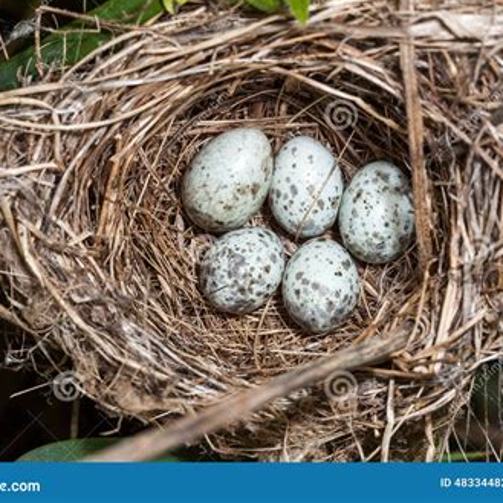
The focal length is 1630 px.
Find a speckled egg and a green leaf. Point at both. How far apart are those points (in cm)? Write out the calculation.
Speckled egg: at (228, 179), depth ≈ 31.8 cm
Green leaf: at (74, 40), depth ≈ 30.1 cm
Difference in the image plane ≈ 3.8 cm
Depth difference = 31.8 − 30.1 = 1.7 cm
Total distance = √(difference in the image plane² + depth difference²) = √(3.8² + 1.7²) = 4.2 cm
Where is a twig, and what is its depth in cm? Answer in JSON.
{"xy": [415, 94], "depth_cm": 28.9}
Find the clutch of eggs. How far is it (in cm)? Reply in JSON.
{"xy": [301, 217], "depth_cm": 32.7}
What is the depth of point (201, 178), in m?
0.320
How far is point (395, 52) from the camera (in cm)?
29.5
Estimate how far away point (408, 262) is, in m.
0.322
